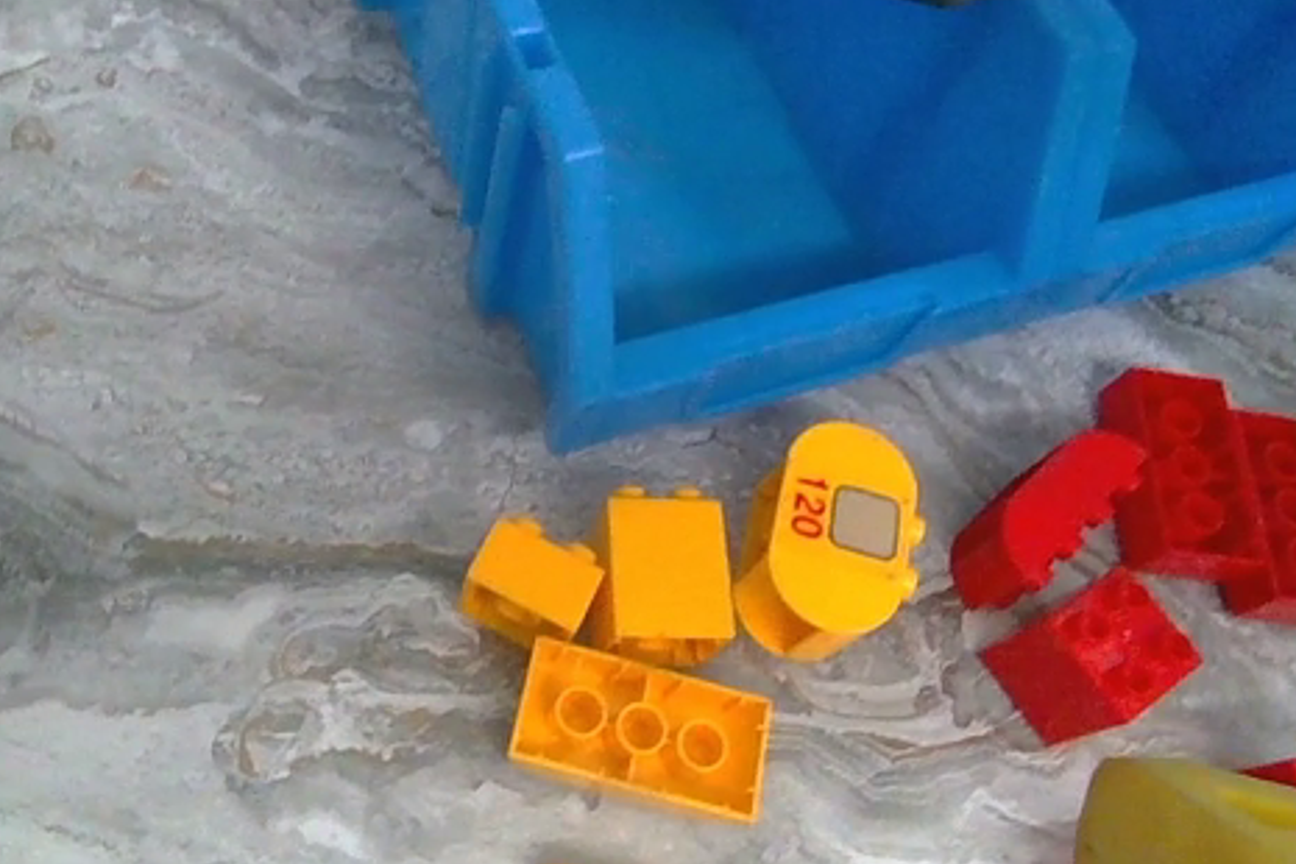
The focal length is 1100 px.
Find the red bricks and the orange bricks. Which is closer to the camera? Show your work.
Red bricks: at (1169, 553), depth ≈ 32.1 cm
Orange bricks: at (636, 720), depth ≈ 28.7 cm
Depths: 28.7 < 32.1
Closer: orange bricks
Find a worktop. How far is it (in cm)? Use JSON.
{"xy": [23, 302], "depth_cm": 33.3}
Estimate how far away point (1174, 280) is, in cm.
36.1
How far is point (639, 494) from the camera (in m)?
0.300
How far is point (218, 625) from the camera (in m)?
0.297
